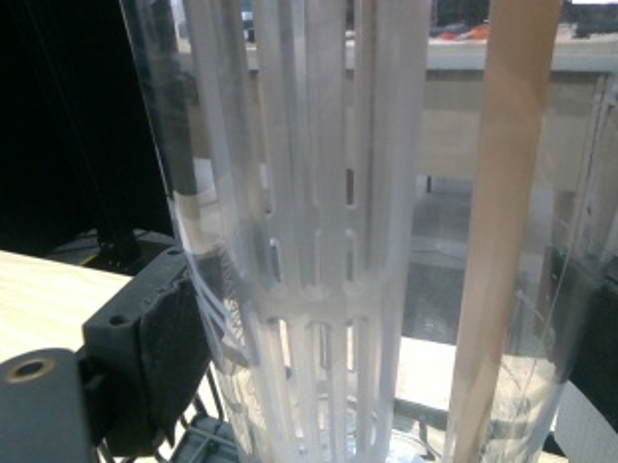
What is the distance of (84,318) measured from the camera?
412mm

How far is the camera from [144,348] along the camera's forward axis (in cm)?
7.0

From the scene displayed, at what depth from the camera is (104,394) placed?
0.070m

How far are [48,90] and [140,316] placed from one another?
4.470 ft

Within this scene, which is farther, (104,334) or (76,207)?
(76,207)

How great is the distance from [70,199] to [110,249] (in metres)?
0.204

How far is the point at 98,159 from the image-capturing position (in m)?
1.323

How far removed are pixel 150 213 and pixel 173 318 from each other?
1.465m

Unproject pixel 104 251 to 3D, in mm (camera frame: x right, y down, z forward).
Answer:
(-661, 65, 1453)

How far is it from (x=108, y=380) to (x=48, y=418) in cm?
1.5

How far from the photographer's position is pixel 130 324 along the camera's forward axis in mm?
68

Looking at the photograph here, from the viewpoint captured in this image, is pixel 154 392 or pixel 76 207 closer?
pixel 154 392

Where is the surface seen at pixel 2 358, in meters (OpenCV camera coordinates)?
(-0.253, 0.106, 0.376)

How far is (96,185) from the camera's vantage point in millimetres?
1339

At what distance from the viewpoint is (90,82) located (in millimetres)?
1226

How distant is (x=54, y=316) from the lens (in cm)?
41.7
